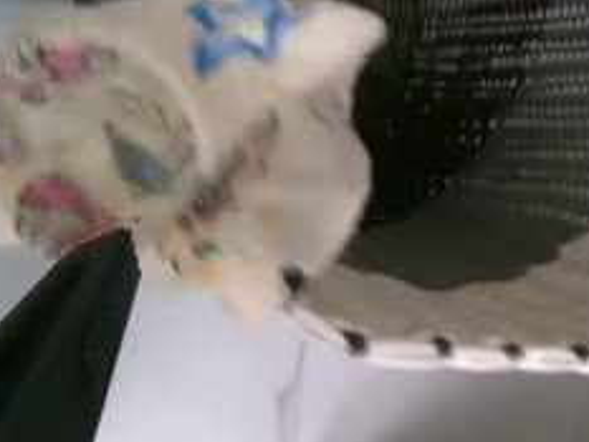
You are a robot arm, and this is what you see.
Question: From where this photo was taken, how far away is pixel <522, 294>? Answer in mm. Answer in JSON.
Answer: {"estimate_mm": 429}

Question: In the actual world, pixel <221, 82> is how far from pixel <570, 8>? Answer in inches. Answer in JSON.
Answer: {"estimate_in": 22.3}

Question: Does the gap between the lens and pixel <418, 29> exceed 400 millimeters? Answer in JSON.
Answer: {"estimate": true}

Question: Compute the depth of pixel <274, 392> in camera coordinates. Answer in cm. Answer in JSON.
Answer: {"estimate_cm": 77.5}

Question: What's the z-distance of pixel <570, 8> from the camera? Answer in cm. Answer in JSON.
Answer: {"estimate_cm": 64.9}

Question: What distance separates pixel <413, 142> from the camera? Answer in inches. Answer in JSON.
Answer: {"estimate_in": 27.4}

